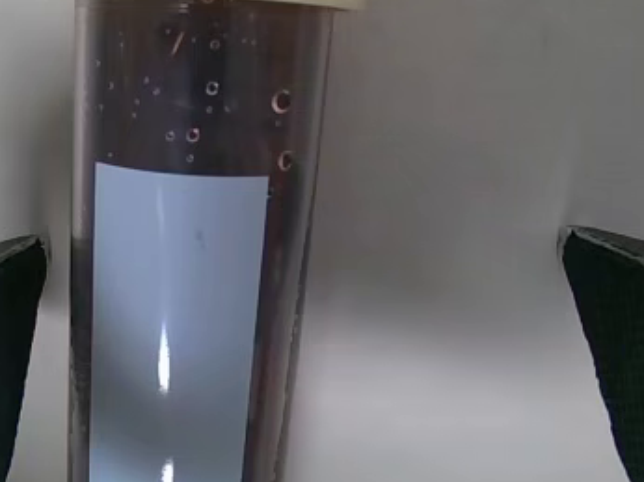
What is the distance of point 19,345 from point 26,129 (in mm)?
29

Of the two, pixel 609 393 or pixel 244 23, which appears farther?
pixel 609 393

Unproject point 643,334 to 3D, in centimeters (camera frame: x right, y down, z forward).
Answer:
(3.4, 1.0, 8.5)

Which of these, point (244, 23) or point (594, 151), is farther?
point (594, 151)

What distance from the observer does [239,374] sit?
83 mm

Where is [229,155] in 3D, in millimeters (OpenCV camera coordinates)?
(-9, -9, 74)

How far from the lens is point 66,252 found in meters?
0.101

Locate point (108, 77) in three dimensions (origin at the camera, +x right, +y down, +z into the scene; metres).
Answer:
(-0.022, -0.017, 0.073)

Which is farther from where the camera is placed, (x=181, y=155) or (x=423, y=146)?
(x=423, y=146)

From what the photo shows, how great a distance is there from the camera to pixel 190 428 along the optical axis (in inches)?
3.28

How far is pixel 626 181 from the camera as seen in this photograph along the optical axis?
0.337 feet

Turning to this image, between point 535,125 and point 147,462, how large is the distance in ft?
0.211

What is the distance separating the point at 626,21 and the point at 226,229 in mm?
58

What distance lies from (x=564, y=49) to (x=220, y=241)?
52mm

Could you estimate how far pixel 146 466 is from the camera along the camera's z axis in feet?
0.277

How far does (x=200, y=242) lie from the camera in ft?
0.250

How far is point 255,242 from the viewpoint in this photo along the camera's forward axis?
0.259ft

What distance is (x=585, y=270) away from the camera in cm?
9.2

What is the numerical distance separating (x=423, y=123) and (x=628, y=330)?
3.4 centimetres

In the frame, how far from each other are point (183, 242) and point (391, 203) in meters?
0.034

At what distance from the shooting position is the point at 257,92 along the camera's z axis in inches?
2.90
